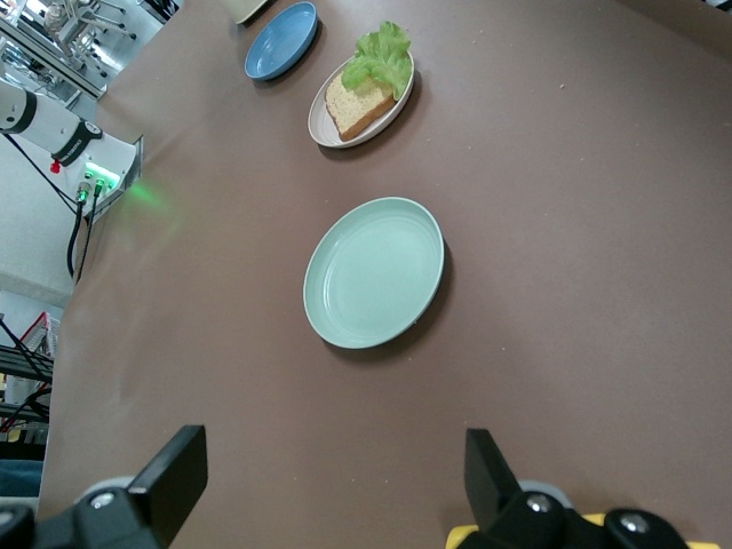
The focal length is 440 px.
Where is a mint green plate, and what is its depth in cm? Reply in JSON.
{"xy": [374, 269], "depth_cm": 55.6}
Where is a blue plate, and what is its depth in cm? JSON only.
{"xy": [283, 40], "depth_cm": 95.3}
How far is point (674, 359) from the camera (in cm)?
35.2
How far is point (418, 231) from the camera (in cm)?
53.9
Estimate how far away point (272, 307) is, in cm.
64.1
